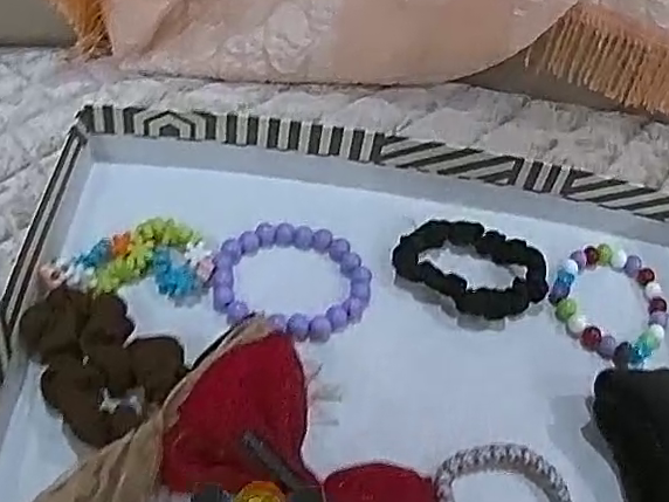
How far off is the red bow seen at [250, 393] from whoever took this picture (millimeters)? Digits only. 249
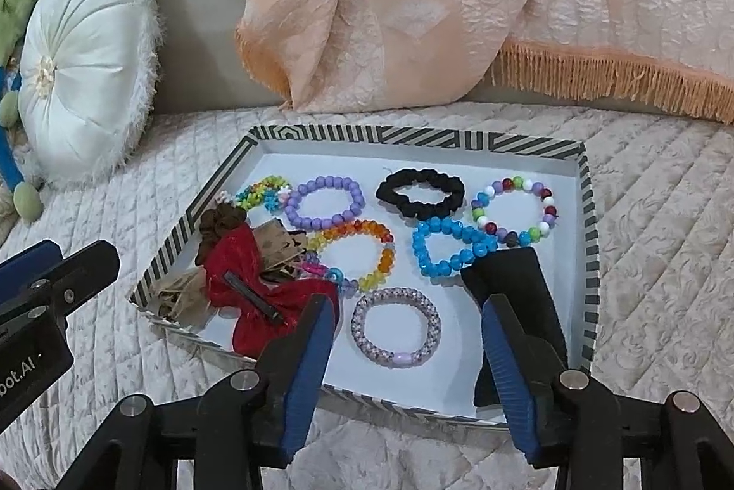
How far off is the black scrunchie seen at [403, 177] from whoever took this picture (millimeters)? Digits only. 334
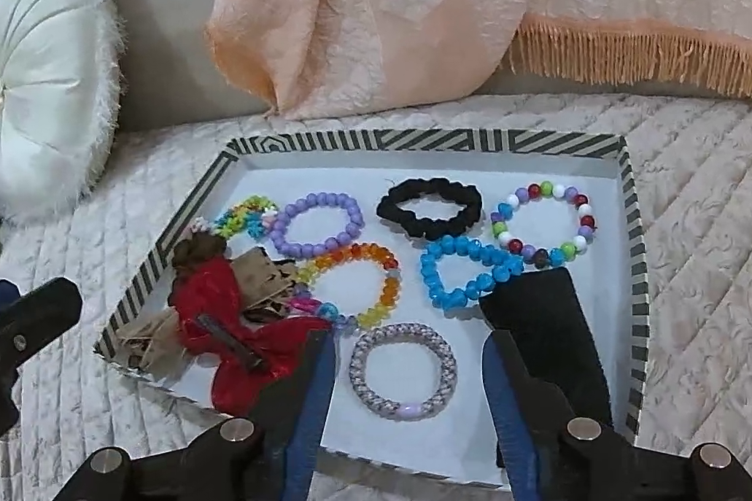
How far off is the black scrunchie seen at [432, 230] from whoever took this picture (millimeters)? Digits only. 288
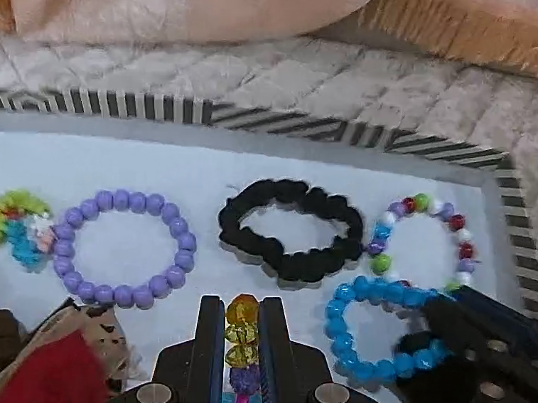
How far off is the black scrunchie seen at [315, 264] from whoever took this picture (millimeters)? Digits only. 210
